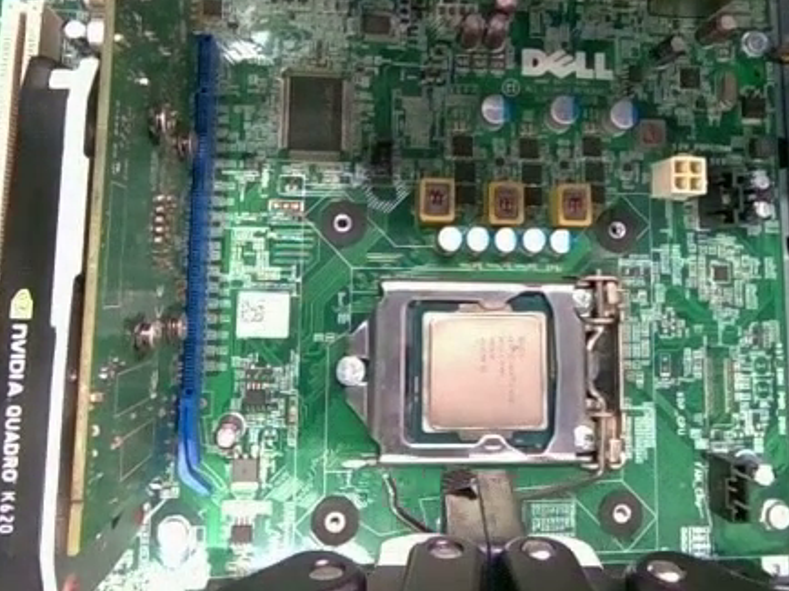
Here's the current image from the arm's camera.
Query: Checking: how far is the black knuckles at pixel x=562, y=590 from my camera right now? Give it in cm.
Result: 9.2 centimeters.
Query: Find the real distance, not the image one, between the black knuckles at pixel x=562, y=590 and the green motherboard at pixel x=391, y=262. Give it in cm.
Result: 10.7 centimeters.
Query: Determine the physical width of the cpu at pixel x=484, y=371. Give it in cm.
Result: 3.2 centimeters.
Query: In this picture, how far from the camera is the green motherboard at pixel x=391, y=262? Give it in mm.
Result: 190 millimeters.
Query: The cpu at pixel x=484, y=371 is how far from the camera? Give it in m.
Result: 0.184 meters.
